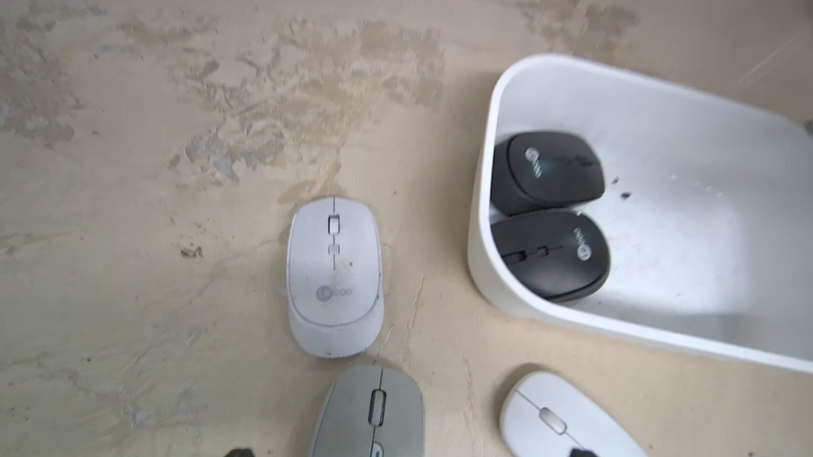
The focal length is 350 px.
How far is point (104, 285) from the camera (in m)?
0.211
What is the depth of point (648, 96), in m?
0.222
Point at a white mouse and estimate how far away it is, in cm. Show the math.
Position in the image: (334, 254)
Edges: (328, 197), (339, 357)
Size in the image = √((339 − 328)² + (357 − 197)²) = 160 px
Physical size ≈ 9.4 cm
Depth = focal length × physical size / size in the image = 350 × 9.4 / 160 = 20.6 cm
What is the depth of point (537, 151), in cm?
23.8
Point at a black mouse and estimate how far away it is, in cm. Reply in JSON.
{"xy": [548, 168], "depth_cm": 23.4}
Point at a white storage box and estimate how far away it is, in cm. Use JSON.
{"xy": [722, 214], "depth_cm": 28.2}
